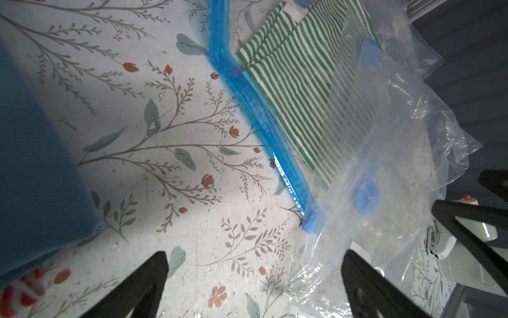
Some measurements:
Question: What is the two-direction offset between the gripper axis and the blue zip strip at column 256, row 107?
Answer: You'd move 0.3 centimeters right and 4.8 centimeters up.

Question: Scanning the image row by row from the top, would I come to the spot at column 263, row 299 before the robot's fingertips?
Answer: No.

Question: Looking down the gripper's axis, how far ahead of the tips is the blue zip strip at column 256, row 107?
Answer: Around 13.0 centimeters forward.

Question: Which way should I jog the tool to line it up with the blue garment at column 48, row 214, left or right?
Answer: Going by the photo, left.

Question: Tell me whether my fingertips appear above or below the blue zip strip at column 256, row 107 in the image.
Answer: In the image, the fingertips are below the blue zip strip at column 256, row 107.

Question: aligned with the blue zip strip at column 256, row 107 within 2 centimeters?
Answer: no

